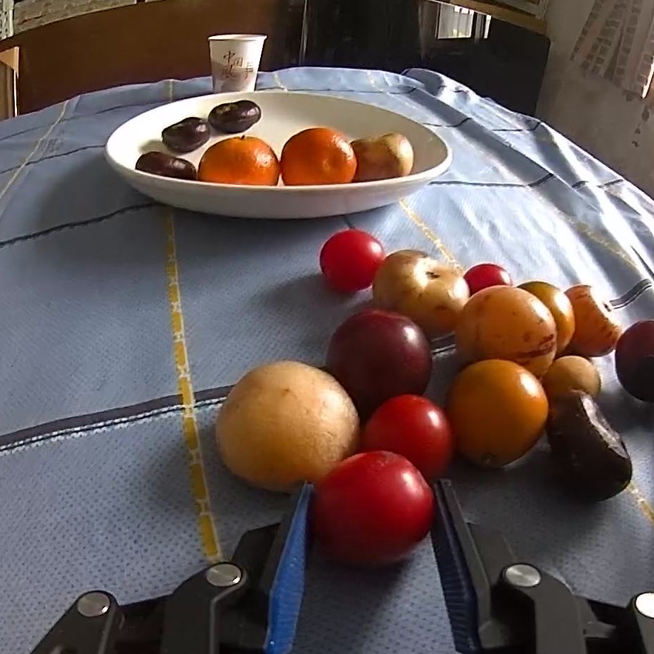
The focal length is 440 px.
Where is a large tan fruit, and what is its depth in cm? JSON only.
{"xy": [285, 433], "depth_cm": 12.6}
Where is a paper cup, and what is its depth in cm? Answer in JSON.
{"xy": [235, 61], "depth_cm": 40.2}
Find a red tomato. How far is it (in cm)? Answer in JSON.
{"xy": [370, 505], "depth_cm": 10.6}
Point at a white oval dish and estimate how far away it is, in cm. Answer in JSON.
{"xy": [278, 196], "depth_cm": 20.4}
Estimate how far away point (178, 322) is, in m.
0.183
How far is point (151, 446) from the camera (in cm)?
14.2
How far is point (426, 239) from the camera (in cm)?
26.3
